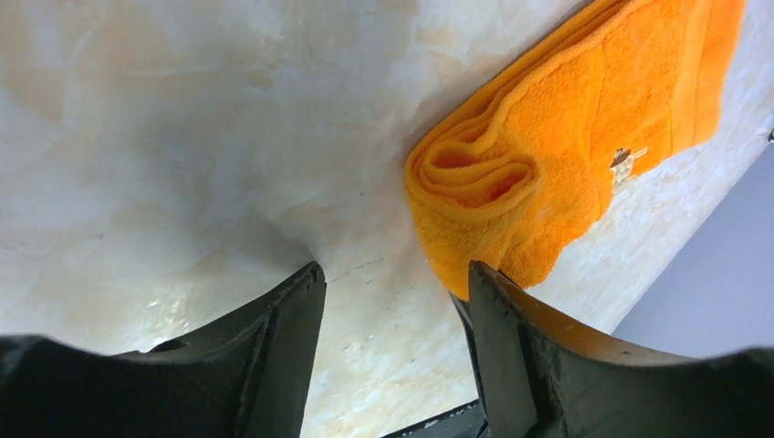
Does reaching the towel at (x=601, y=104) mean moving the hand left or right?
Right

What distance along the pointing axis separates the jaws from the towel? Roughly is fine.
0.07 m

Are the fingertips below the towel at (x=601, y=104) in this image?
Yes

